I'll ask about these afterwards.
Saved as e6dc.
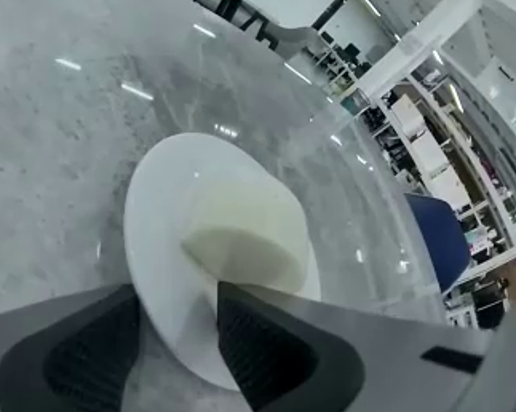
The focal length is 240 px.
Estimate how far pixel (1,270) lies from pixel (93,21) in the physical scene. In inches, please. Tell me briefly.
Roughly 9.2 in.
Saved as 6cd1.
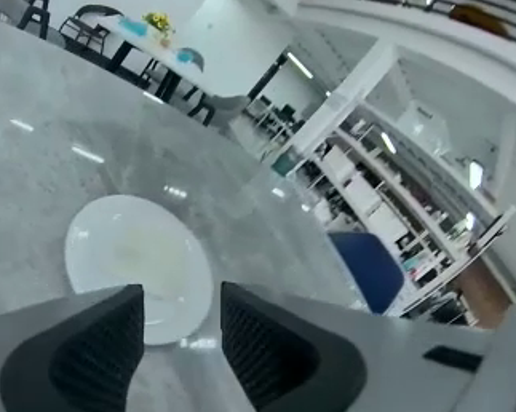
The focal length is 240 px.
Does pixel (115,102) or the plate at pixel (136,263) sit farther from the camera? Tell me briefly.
Pixel (115,102) lies farther out.
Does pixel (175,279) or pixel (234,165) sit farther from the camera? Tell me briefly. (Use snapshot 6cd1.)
Pixel (234,165) is more distant.
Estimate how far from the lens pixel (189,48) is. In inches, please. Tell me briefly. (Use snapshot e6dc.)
Roughly 9.5 in.
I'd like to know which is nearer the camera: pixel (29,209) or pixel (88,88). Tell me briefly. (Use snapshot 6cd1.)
Pixel (29,209), I think.
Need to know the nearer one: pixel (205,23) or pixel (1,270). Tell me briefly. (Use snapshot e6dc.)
Looks like pixel (1,270).
